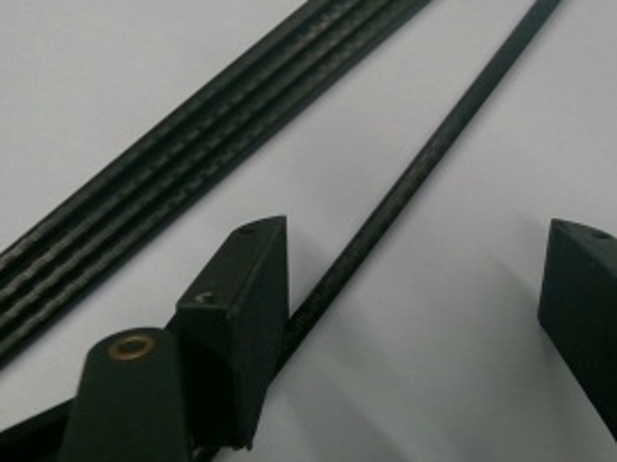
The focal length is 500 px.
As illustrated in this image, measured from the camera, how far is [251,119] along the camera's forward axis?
0.128 m

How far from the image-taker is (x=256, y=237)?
0.287 feet

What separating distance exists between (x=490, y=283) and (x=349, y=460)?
51 mm

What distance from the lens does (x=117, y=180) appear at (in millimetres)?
125

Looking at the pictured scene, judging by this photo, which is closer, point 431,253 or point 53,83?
point 431,253

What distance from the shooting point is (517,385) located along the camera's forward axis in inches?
4.12

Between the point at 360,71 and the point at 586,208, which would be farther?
the point at 360,71

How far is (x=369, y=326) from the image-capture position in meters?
0.114

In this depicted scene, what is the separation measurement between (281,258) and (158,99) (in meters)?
0.071

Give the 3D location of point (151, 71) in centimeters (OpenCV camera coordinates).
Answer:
(-4.3, -4.4, 14.1)

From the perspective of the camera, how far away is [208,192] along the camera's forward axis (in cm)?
12.6

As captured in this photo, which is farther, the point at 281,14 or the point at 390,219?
the point at 281,14

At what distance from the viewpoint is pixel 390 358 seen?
112 mm

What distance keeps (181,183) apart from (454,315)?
0.238ft

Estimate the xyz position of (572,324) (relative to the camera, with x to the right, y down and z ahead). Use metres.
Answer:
(0.045, 0.016, 0.079)

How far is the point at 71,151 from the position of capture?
0.133 meters

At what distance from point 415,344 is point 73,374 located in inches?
3.03

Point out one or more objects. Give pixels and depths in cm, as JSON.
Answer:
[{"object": "rod", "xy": [420, 171], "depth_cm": 12.2}]
